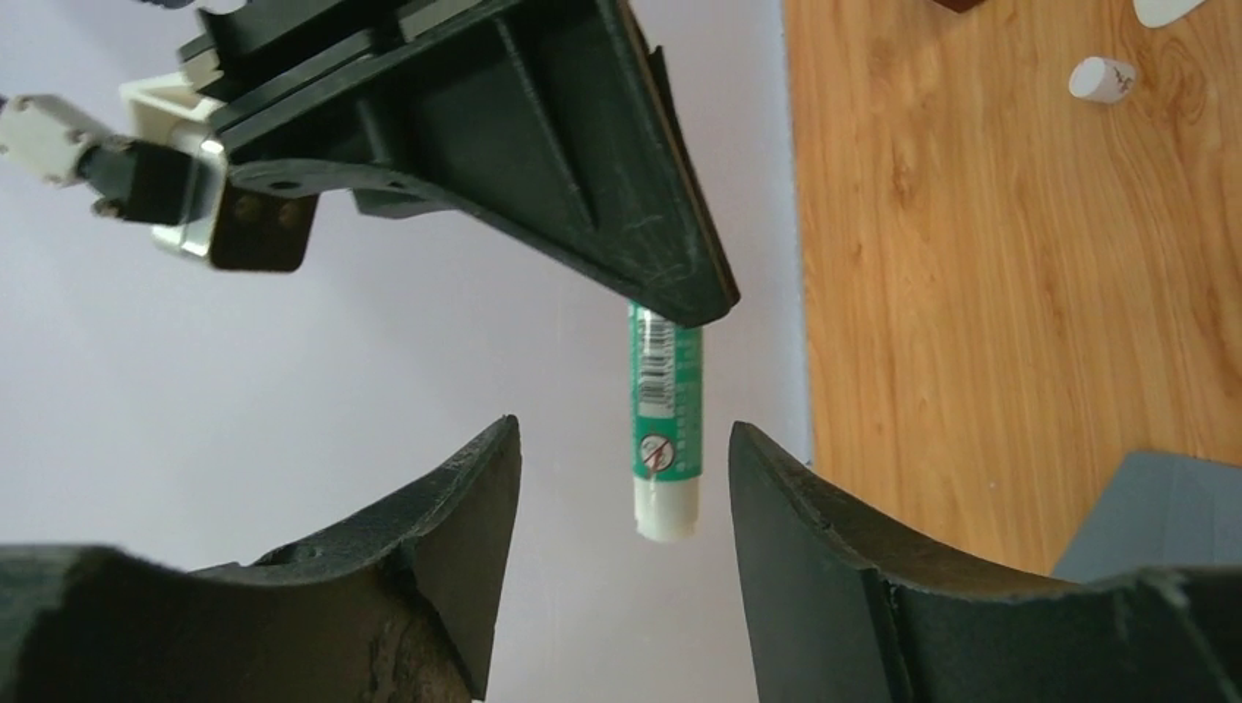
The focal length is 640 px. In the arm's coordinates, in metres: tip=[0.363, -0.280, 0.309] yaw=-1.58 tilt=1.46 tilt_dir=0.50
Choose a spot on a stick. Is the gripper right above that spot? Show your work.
Stick: pixel (667, 425)
Spot straight below the gripper: right of the picture
Offset right in the picture ≈ -0.007 m
Offset up in the picture ≈ 0.002 m
Picture right, in the arm's axes = (cos(yaw), sin(yaw)) = (cos(-1.58), sin(-1.58)) = (-0.009, -1.000)
Picture up, in the arm's axes = (-sin(yaw), cos(yaw)) = (1.000, -0.009)
Move = offset right × picture right + offset up × picture up = -0.007 × (-0.009, -1.000) + 0.002 × (1.000, -0.009) = (0.002, 0.007) m
New position = tip + move = (0.363, -0.280) + (0.002, 0.007) = (0.365, -0.273) m
Length of the move = √(0.002² + 0.007²) = 0.007 m
Lined up (within 0.02 m)? 0.007 < 0.02, so yes
